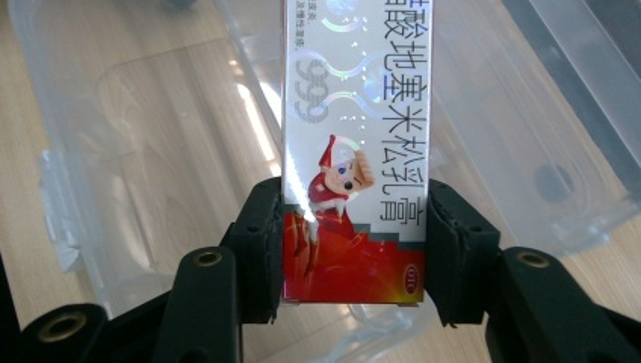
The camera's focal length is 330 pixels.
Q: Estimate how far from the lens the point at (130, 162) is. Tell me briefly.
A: Roughly 29.6 cm from the viewpoint.
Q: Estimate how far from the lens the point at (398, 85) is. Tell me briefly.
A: Roughly 8.4 cm from the viewpoint.
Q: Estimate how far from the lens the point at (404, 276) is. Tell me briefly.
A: Roughly 8.5 cm from the viewpoint.
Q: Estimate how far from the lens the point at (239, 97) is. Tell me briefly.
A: Roughly 33.2 cm from the viewpoint.
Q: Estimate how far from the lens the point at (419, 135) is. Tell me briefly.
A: Roughly 8.4 cm from the viewpoint.
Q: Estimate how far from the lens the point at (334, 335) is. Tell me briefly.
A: Roughly 28.6 cm from the viewpoint.
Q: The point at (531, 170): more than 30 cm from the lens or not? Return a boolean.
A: true
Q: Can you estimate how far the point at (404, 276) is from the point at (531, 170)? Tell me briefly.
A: About 35.7 cm apart.
